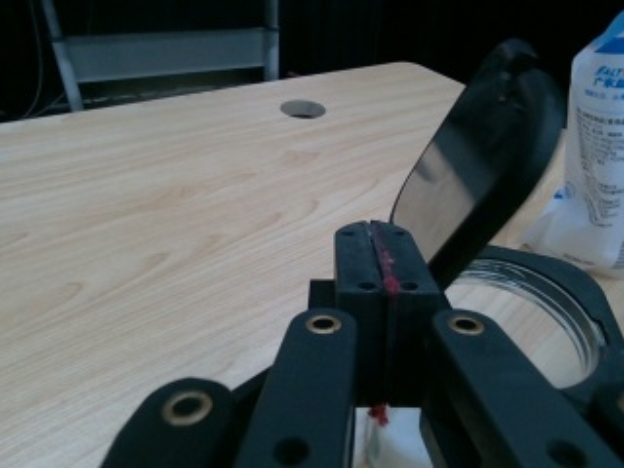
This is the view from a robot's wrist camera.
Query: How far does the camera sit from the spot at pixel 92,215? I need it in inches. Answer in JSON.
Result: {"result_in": 11.7}
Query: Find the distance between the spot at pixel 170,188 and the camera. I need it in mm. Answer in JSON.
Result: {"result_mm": 328}
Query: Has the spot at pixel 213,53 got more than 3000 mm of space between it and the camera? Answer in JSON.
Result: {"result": false}
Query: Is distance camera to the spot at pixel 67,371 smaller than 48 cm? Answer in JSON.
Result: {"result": true}
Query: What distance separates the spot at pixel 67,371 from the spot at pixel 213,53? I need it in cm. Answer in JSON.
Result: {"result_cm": 159.1}
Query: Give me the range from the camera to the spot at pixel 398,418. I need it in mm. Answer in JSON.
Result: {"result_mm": 151}
